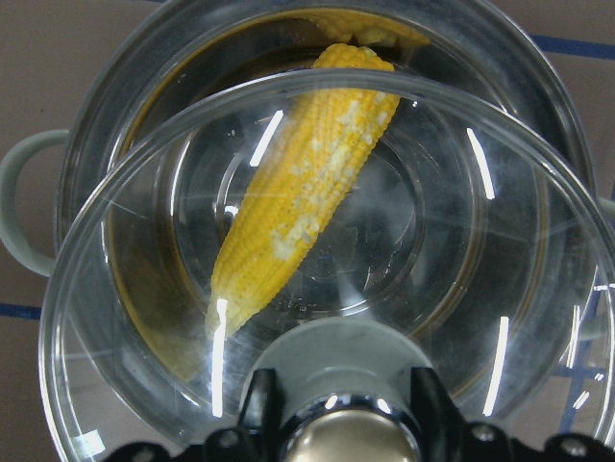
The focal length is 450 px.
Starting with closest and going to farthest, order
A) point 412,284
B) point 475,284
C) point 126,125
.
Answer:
1. point 126,125
2. point 475,284
3. point 412,284

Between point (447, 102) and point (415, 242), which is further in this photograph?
point (415, 242)

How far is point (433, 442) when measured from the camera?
0.417ft

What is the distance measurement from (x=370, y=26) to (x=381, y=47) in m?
0.02

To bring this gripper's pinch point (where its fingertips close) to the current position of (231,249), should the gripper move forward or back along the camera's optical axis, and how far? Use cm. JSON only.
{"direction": "forward", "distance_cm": 8.8}

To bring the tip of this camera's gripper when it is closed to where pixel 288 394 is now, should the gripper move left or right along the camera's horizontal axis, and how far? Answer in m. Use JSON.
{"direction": "left", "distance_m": 0.018}

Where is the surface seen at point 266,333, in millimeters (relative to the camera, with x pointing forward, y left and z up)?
(283, 27, -65)

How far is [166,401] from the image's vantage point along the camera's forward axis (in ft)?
0.73

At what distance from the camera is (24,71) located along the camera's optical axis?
31.4cm

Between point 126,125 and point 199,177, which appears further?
point 199,177

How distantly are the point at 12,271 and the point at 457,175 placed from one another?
0.33 metres

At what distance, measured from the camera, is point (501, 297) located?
256 mm

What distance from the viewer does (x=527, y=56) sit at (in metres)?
0.19

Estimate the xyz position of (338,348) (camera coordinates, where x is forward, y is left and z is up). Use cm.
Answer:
(14.9, -1.0, -3.9)

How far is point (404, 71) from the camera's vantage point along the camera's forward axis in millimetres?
238

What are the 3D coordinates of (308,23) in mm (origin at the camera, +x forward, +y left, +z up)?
(214, 0, 99)

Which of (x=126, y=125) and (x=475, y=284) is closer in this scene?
(x=126, y=125)

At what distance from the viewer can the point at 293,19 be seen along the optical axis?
0.21m

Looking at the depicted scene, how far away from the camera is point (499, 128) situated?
175 mm

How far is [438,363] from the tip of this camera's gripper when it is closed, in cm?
13.9

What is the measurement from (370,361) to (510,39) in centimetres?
14.3

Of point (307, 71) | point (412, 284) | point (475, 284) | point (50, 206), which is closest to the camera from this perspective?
point (307, 71)

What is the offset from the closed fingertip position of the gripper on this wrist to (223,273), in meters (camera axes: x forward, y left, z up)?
(0.091, 0.060, 0.034)

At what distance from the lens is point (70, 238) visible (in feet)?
0.59

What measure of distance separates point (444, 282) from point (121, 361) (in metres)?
0.19

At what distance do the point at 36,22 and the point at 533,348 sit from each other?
0.38 metres

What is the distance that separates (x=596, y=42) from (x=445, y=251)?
187 mm
